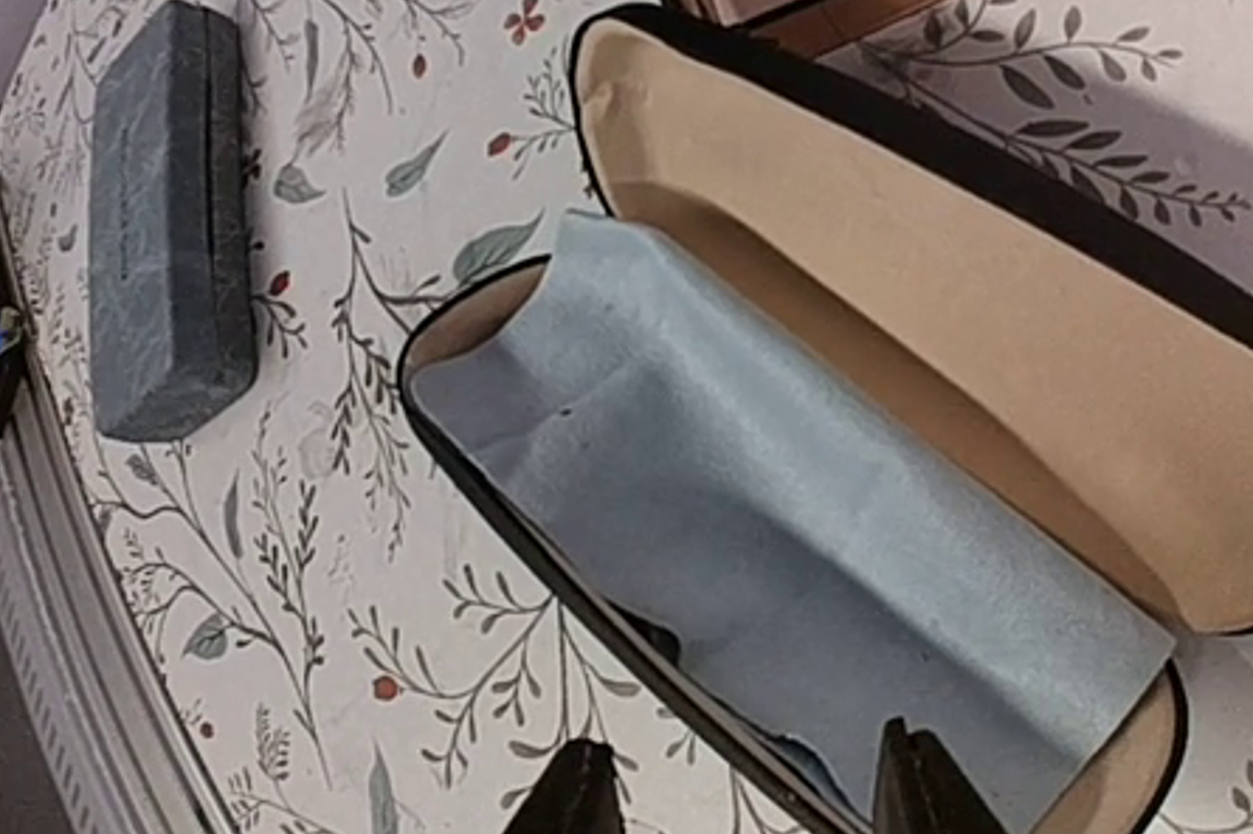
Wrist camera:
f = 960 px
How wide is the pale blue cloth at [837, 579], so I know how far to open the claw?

0.052 meters

